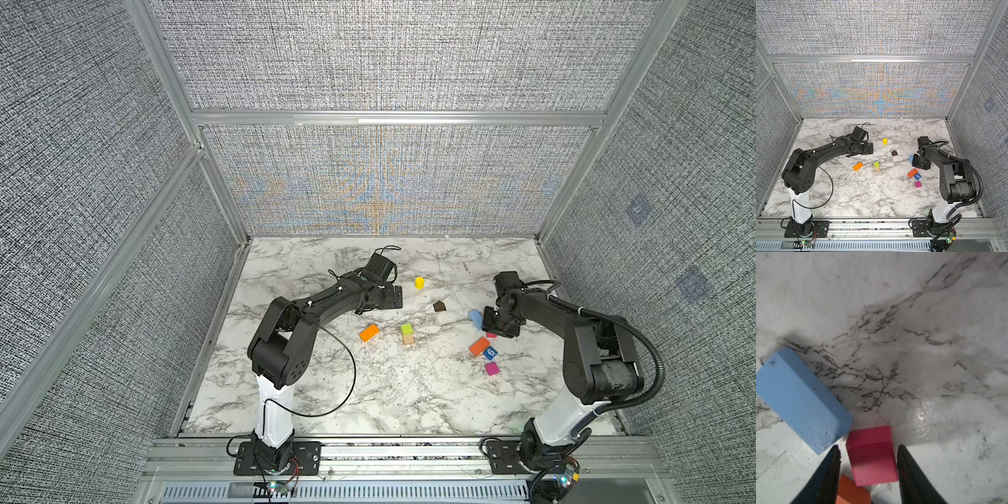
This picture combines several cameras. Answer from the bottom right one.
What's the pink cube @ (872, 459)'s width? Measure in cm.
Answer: 2.8
